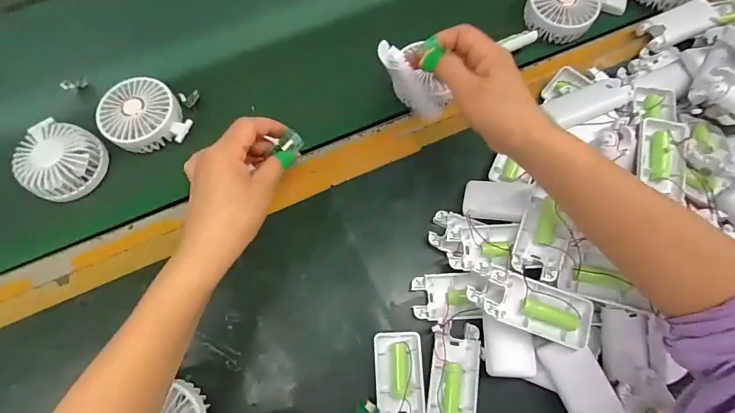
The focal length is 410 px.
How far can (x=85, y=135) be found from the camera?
0.482 metres

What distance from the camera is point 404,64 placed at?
0.368 meters

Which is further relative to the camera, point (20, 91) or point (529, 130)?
point (20, 91)

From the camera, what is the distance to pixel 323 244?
1.474 ft

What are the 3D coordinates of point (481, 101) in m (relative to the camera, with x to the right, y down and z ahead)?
(0.093, -0.086, 0.329)

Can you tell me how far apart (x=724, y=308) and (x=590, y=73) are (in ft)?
1.007

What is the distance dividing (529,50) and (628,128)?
0.575 ft

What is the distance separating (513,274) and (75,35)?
1.964 ft

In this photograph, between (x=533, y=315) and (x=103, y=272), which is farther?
(x=103, y=272)

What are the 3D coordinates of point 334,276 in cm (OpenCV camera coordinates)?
(-3.5, 7.4, 44.2)

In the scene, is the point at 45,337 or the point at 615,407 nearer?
the point at 615,407

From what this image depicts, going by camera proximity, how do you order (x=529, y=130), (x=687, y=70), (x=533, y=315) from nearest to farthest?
(x=529, y=130) < (x=533, y=315) < (x=687, y=70)

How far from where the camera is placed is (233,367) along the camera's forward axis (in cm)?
41.9

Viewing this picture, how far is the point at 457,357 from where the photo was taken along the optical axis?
41.4 centimetres

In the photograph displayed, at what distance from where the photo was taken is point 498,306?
372mm

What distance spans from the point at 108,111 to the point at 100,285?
0.196 m

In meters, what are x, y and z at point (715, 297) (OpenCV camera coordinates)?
(0.237, 0.062, 0.282)

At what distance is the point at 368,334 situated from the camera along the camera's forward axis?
422mm

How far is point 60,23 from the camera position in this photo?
50.4 centimetres

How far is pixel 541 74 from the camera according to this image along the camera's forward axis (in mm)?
506

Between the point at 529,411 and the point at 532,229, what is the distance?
0.556 feet

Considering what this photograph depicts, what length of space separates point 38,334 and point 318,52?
1.468 ft

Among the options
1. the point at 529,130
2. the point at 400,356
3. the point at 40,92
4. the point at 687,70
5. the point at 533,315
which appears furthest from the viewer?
the point at 40,92
